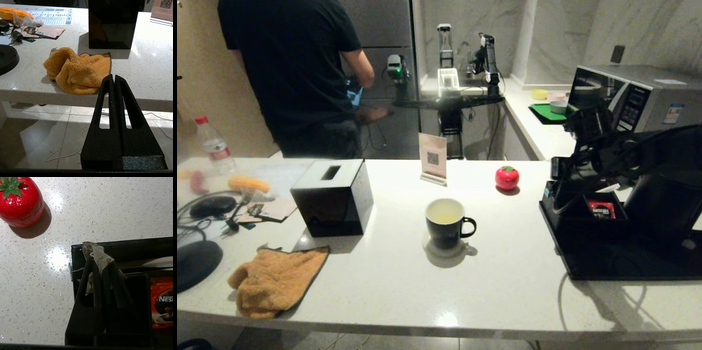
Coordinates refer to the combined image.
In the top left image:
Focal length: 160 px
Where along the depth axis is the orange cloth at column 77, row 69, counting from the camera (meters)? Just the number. 0.30
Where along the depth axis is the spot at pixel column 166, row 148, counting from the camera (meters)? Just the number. 1.15
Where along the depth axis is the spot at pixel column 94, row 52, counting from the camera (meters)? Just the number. 0.46
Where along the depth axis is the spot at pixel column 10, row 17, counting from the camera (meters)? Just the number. 0.61
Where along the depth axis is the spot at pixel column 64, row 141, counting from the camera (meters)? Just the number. 1.26
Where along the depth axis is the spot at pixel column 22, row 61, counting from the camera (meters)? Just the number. 0.41
